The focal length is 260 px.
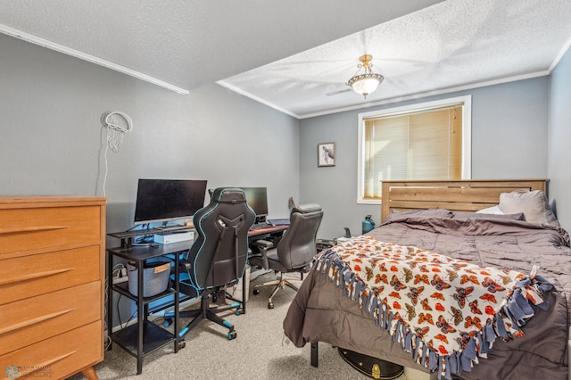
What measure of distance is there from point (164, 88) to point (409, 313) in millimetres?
2870

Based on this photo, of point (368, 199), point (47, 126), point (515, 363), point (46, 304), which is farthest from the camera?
point (368, 199)

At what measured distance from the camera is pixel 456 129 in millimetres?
3605

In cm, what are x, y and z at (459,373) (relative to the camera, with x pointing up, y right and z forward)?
(-87, 83, 125)

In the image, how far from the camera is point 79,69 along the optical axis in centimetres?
213

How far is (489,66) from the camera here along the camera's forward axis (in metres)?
2.90

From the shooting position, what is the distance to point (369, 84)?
8.70 feet

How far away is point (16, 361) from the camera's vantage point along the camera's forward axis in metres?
1.38

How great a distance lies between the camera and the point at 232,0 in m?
1.55

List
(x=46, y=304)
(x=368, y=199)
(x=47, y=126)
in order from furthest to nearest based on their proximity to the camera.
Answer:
(x=368, y=199) > (x=47, y=126) > (x=46, y=304)

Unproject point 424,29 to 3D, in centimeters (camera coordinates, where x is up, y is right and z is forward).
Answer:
(134, 116, 221)

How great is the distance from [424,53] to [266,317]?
3012 mm

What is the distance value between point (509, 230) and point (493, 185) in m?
0.96

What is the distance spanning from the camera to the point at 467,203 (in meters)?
3.27

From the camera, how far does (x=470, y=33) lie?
226 cm

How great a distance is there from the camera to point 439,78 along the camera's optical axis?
10.5 ft

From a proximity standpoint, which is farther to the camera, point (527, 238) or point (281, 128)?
point (281, 128)

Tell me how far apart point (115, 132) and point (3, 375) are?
1.76 metres

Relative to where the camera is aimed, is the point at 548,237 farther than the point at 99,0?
Yes

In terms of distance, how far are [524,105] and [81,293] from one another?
4661mm

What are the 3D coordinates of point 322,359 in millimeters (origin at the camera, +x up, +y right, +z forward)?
(-1228, 269, 1924)

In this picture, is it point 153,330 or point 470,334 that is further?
point 153,330

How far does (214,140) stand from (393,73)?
2280 mm
